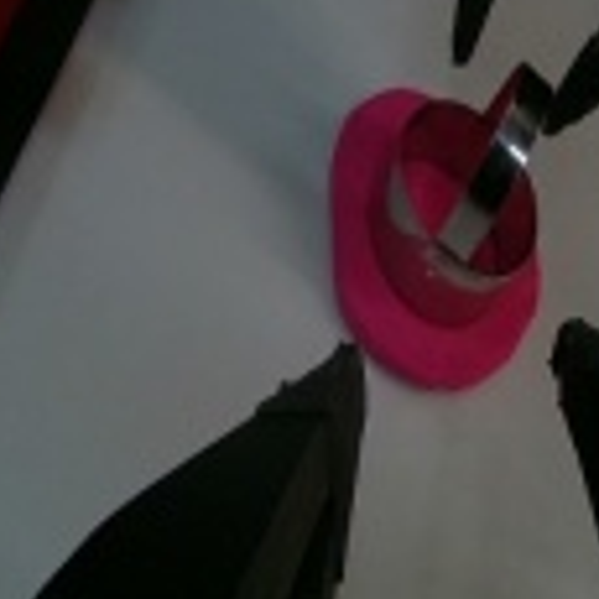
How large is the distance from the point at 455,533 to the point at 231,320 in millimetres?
92

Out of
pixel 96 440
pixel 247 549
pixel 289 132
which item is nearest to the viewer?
pixel 247 549

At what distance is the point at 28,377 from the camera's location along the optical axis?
240 mm

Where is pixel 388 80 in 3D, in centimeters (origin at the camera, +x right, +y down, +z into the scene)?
(3.7, -6.8, 33.3)

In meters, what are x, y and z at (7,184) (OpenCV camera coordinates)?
(-0.086, -0.026, 0.258)

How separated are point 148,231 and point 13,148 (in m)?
0.044

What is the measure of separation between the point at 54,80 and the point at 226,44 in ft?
0.203

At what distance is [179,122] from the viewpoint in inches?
11.30

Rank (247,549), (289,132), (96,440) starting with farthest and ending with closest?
(289,132) > (96,440) > (247,549)

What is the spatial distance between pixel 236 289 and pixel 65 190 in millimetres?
57

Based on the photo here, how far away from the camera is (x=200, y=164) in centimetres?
28.4

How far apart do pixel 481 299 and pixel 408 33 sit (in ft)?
0.361

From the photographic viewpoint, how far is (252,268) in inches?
10.93

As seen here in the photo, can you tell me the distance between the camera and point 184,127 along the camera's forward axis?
28.7cm

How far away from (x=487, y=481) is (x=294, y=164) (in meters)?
0.110

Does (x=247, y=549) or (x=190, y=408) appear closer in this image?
(x=247, y=549)

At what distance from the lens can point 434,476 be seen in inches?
10.96

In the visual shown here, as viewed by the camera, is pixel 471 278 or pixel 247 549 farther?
pixel 471 278

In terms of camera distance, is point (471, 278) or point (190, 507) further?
point (471, 278)

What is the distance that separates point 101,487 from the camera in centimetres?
23.7

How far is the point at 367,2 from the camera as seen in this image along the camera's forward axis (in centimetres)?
34.3

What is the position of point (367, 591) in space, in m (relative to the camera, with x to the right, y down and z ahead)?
(0.021, 0.068, 0.255)

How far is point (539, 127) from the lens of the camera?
251 mm
